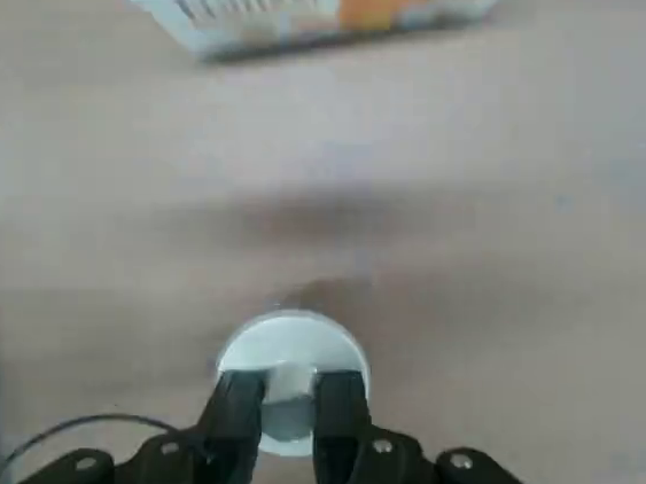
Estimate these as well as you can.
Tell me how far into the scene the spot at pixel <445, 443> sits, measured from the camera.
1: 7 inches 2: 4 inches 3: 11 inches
3
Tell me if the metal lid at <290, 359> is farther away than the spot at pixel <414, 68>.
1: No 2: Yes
1
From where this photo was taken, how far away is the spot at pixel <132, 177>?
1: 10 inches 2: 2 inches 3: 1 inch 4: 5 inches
1
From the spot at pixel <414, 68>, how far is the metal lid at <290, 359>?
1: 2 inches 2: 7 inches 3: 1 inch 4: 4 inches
2
